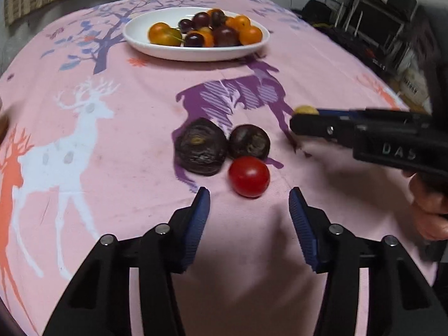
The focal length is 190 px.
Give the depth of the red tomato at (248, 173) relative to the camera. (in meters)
0.133 meters

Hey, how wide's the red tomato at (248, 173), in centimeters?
3.0 centimeters

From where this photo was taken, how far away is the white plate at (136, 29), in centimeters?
25.5 centimeters

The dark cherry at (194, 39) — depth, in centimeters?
20.4 centimeters

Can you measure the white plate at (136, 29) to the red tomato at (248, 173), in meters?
0.321 meters

